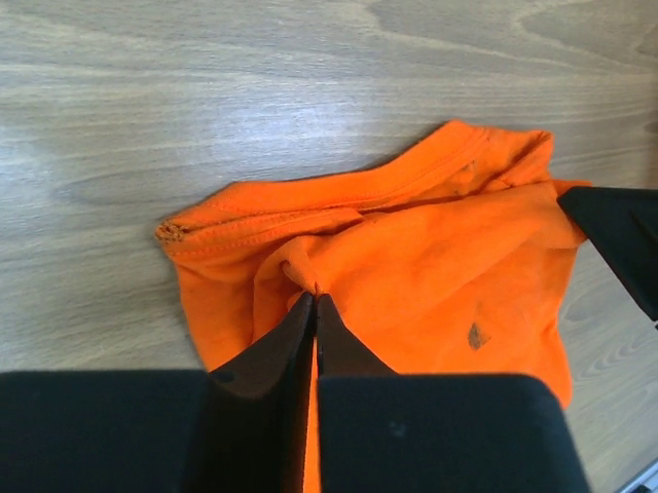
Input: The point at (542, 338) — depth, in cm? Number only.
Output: 27.8
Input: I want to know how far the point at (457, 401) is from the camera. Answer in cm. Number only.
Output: 3.2
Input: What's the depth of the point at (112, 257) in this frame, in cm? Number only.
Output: 15.7
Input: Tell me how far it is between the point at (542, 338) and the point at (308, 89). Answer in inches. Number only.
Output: 8.9
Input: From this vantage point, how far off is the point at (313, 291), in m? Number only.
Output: 0.155
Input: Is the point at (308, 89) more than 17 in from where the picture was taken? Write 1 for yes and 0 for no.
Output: 0
